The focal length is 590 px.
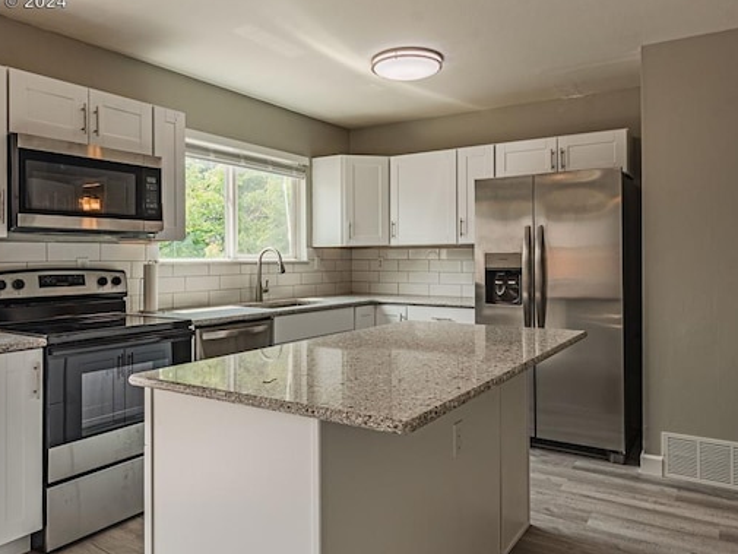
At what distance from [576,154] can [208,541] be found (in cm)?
354

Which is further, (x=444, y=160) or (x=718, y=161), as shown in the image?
(x=444, y=160)

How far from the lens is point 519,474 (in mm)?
2635

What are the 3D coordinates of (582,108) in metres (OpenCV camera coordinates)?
(1.60, -1.26, 4.43)

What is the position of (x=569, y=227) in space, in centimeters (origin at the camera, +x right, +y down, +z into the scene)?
(125, -31, 370)

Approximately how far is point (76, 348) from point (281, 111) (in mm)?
2760

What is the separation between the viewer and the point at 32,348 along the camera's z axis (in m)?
2.40

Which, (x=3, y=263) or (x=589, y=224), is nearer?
(x=3, y=263)

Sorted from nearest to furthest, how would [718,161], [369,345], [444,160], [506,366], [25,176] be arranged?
[506,366], [369,345], [25,176], [718,161], [444,160]

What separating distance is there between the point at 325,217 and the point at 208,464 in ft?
11.7

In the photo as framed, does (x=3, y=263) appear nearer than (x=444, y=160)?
Yes

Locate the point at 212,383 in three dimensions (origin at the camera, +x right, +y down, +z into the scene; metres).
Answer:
(-0.41, 0.28, 1.52)

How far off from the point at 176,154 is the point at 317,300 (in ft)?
5.68

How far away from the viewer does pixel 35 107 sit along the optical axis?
2.70 m

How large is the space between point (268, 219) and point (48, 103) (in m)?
2.12

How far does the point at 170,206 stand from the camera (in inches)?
132

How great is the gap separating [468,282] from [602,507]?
229cm

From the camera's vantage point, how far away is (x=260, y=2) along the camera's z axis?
2.76m

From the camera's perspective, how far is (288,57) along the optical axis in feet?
11.5

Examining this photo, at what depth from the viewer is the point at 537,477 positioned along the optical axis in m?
3.39

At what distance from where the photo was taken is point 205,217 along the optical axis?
13.5 feet

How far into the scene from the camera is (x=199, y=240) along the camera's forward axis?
13.3ft

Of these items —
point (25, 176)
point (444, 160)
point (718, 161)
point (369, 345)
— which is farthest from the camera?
point (444, 160)
